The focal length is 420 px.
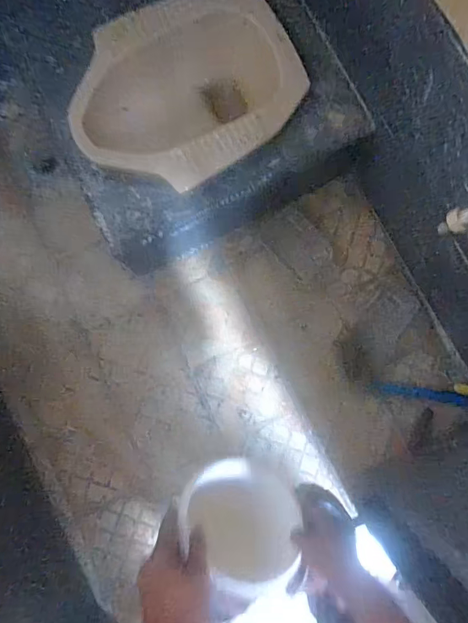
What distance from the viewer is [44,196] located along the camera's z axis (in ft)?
3.677

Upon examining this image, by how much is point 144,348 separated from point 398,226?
2.298 feet

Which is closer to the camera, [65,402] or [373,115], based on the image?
[373,115]

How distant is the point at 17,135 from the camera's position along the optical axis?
3.608 feet

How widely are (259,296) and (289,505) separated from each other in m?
0.521

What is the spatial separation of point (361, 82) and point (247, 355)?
2.168ft

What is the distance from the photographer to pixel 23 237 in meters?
1.122

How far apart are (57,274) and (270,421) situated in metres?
0.677

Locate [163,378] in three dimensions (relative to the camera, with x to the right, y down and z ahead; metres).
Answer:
(-0.179, 0.171, 1.074)

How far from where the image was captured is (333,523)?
3.334 feet

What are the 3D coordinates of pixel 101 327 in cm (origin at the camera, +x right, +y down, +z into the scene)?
(-34.5, 4.2, 110.2)

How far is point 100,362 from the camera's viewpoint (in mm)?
1088

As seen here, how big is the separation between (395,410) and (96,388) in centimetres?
75.8

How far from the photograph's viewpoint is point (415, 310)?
3.458 feet

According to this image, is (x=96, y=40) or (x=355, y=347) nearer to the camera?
(x=96, y=40)

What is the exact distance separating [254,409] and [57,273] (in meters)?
0.626

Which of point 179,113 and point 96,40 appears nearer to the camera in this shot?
point 96,40

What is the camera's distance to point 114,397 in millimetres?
1076

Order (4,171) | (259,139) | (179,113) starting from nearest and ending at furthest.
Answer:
1. (259,139)
2. (179,113)
3. (4,171)

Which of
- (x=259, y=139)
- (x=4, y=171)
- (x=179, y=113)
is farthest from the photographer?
(x=4, y=171)

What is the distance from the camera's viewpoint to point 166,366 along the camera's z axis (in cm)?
107.9

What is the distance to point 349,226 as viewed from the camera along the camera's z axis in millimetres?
1081

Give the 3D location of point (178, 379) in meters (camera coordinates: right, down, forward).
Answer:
(-0.142, 0.173, 1.075)
